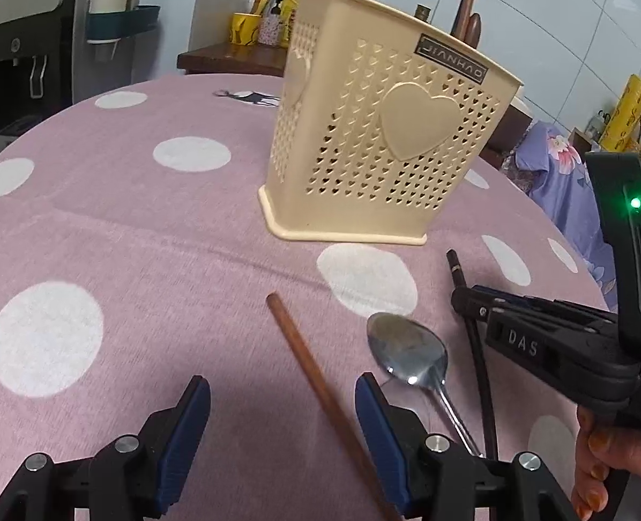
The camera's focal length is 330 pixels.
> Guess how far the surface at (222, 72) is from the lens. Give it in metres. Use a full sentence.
The surface at (222, 72) lies at roughly 0.622 m from the camera.
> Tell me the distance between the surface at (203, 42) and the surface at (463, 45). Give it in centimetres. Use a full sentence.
The segment joining the surface at (203, 42) and the surface at (463, 45) has a length of 81.2 cm.
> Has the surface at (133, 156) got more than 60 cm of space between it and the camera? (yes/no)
no
